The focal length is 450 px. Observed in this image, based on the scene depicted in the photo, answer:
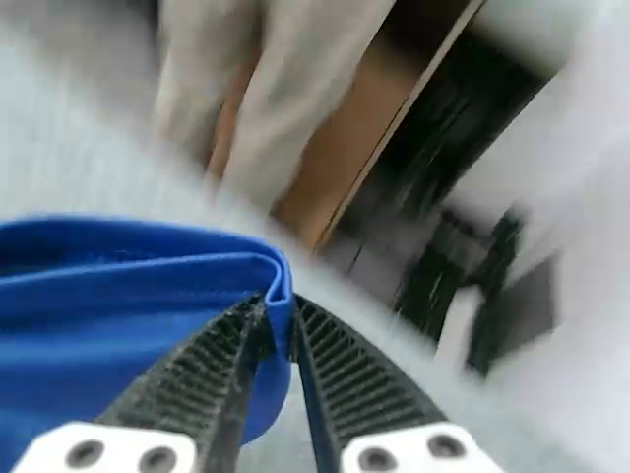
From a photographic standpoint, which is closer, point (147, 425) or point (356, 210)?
point (147, 425)

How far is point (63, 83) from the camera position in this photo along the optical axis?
1.578 feet

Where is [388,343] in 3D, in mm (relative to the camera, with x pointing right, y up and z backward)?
(74, -105, -419)

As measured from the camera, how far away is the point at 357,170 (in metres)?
1.052

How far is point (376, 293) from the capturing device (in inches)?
47.60

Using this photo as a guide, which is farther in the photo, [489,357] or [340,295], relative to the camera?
[489,357]

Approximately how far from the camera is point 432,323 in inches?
44.75

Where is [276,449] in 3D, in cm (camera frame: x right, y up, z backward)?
(-2.5, -16.4, -33.6)

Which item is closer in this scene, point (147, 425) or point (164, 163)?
point (147, 425)

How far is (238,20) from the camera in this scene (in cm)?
67.0

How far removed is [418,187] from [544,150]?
38.1cm

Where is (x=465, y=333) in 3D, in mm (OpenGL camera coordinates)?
(375, -248, -1080)

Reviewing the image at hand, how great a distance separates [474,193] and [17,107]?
134.6cm

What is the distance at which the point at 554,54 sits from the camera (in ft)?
3.918

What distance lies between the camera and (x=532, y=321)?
1.027 metres

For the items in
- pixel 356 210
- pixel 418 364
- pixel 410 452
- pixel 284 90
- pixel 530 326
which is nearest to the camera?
pixel 410 452

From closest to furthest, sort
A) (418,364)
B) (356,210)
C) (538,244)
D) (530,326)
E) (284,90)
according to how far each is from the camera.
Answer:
(418,364)
(284,90)
(530,326)
(538,244)
(356,210)

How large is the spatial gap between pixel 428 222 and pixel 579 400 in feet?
2.402

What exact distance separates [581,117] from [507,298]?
53.0 centimetres

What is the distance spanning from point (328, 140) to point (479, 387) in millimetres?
711

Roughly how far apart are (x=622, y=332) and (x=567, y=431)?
19.2 cm

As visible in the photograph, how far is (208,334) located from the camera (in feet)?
0.348

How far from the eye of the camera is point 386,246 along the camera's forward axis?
51.63 inches
